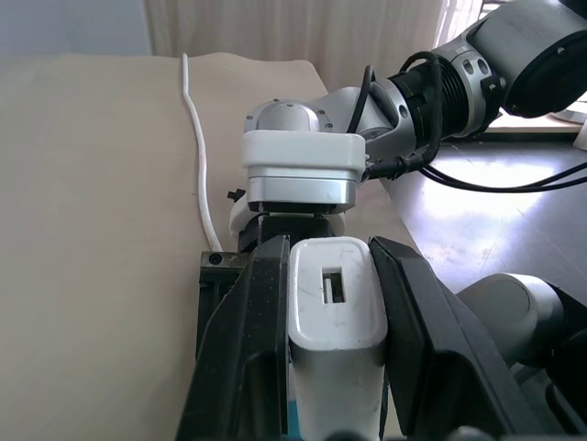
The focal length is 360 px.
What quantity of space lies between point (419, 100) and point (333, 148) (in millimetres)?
126

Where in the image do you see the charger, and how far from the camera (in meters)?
[335,317], 0.078 meters

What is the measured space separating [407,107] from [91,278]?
0.756 ft

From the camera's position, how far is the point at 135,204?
29.0 centimetres

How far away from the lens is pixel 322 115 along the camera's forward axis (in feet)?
0.78

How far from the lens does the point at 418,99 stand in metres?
0.23

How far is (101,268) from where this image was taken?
0.776ft

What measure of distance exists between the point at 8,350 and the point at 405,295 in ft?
0.71

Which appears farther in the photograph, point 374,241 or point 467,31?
point 467,31

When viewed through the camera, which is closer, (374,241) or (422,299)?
(422,299)

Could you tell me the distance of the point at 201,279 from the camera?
0.17 meters

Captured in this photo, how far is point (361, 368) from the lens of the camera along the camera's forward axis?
76 mm

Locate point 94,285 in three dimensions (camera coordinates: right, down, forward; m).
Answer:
(-0.125, 0.040, 0.226)

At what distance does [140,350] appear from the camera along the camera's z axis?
19.4cm

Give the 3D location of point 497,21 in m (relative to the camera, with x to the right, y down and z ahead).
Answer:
(0.134, -0.132, 0.235)

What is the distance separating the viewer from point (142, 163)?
33.7 centimetres

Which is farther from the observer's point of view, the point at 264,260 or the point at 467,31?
the point at 467,31

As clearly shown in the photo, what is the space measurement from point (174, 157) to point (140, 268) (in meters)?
0.14
